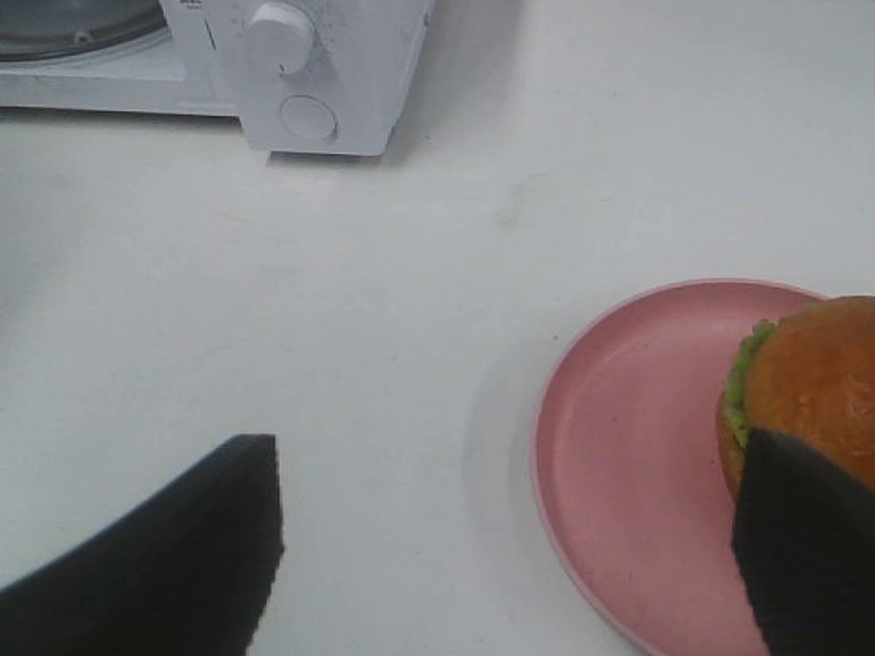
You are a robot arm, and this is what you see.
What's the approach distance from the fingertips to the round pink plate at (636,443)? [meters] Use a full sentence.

The forward offset of the round pink plate at (636,443) from the gripper's fingertips along the tool axis is 0.236 meters.

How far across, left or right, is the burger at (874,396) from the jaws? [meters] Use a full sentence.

I need to move sideways to line up with the burger at (874,396), and the move is 0.137 meters right.

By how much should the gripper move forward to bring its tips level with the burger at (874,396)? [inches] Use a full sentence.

The axial distance from the jaws to the burger at (874,396) is 6.1 inches.

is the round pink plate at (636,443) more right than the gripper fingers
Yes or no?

Yes.

